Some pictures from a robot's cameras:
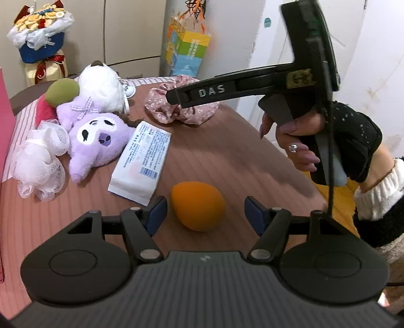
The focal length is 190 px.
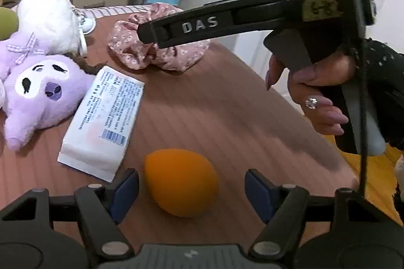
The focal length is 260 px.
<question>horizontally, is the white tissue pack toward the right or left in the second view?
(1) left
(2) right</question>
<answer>1</answer>
